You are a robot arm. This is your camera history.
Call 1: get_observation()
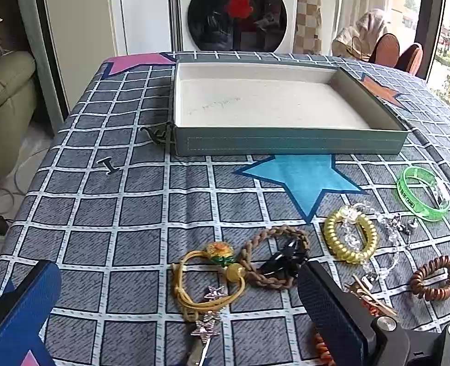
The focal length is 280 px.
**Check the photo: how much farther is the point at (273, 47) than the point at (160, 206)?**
109.8 centimetres

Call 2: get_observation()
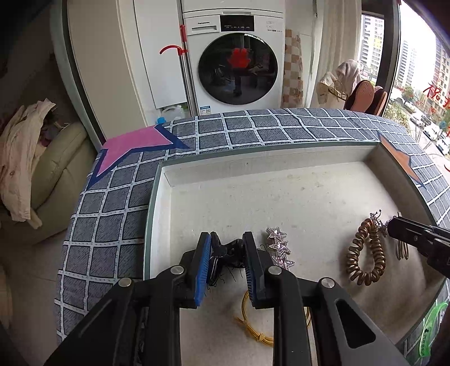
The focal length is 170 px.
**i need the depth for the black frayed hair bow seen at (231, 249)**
11.8 centimetres

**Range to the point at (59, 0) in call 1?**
76.6 centimetres

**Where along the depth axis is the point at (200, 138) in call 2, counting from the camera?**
23.7 centimetres

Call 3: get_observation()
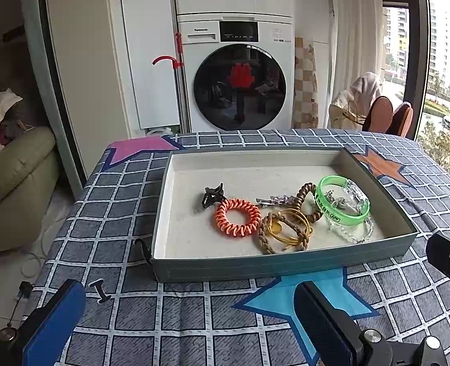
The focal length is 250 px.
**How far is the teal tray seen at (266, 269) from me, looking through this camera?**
21.3 centimetres

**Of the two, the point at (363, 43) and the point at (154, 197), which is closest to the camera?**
The point at (154, 197)

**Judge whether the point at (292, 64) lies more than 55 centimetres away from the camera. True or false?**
True

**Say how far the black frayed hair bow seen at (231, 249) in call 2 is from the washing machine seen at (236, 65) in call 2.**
106.2 centimetres

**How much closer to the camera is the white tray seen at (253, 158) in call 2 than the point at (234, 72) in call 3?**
102.8 centimetres

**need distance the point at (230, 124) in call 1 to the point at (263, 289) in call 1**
20.6 centimetres

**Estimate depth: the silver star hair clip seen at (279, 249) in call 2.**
12.7 centimetres

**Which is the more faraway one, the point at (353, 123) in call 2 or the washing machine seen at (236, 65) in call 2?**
The washing machine seen at (236, 65) in call 2

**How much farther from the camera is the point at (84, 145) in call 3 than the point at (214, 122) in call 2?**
72.3 centimetres

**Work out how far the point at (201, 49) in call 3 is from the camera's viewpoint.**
111.2 centimetres

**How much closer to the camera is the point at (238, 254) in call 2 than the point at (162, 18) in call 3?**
89.8 centimetres

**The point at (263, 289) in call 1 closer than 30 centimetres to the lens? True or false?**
True

